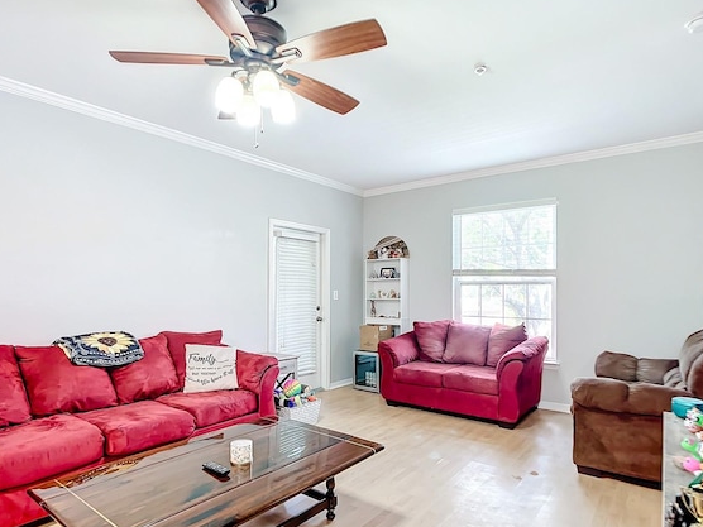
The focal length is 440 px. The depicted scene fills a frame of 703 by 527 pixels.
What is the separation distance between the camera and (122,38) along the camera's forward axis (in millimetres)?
2480

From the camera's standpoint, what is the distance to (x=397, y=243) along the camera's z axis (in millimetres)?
5948

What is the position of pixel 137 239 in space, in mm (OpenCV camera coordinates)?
(-1810, -201, 3720)

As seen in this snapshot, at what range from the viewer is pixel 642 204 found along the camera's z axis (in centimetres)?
426

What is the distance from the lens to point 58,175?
10.7 feet

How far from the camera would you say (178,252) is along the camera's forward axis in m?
4.02

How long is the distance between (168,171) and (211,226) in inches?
25.2

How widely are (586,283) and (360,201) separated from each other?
308 cm

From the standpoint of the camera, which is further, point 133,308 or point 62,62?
point 133,308

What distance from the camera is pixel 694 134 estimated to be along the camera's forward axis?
3960 mm

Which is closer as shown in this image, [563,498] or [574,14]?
[574,14]

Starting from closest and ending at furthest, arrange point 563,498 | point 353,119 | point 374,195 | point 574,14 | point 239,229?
point 574,14 < point 563,498 < point 353,119 < point 239,229 < point 374,195

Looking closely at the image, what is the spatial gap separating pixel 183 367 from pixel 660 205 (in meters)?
4.53

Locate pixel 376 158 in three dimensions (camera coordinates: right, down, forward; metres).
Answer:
(0.26, -1.12, 4.73)

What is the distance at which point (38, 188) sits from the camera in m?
3.16

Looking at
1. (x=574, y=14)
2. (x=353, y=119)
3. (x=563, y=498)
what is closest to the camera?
(x=574, y=14)

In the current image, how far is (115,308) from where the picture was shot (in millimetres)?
3537

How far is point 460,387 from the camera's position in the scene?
427 centimetres

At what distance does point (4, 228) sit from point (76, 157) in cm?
74

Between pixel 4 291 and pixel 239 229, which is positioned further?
pixel 239 229

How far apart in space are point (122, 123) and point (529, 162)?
4029mm

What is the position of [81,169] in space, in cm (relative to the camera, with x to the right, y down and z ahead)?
(-208, -72, 341)

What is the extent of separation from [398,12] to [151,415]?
276 cm
